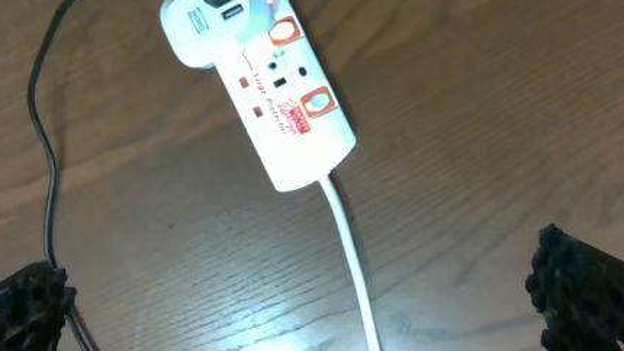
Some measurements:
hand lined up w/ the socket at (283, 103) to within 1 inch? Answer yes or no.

No.

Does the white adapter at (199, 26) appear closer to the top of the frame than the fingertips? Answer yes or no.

Yes.

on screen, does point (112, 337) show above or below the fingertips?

Below.

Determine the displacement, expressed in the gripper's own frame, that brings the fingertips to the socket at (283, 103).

Right 0.1 inches, down 2.2 inches and forward 8.8 inches.

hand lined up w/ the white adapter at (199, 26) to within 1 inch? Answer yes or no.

No.

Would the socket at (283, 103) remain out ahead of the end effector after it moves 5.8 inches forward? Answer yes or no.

Yes.

